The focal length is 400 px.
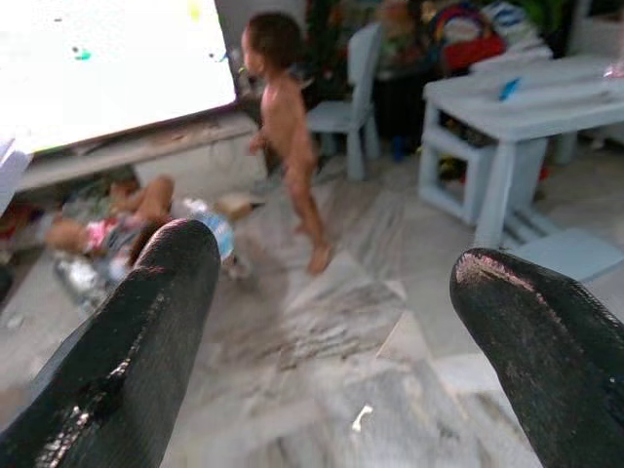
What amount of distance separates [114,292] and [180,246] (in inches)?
0.73

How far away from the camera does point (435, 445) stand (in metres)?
0.85

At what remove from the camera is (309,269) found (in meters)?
1.31

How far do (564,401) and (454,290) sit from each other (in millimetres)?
40

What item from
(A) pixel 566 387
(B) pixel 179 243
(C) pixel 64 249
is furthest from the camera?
(C) pixel 64 249

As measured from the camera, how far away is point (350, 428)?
2.930ft

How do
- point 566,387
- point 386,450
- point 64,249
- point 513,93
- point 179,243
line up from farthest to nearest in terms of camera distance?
point 513,93 > point 64,249 > point 386,450 > point 179,243 > point 566,387

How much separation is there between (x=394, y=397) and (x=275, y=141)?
0.76 metres

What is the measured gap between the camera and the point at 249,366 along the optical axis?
1.05 m

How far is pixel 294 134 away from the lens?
114.8cm

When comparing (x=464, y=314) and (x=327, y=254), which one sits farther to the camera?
(x=327, y=254)

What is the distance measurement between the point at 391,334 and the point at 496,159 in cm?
56.5

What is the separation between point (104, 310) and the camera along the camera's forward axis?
0.07 m

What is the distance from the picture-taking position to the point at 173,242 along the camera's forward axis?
8.8 cm

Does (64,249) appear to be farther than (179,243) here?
Yes

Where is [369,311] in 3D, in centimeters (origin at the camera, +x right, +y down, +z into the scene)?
(15.4, 22.7, 114.5)

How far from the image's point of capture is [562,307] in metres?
0.07

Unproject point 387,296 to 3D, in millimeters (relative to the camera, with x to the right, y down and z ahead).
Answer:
(214, 190, 1182)

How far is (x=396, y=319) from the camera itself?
1112 millimetres

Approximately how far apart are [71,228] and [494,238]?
1.20m

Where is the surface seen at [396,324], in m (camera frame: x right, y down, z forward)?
(0.223, 0.253, 1.099)

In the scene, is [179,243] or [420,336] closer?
[179,243]
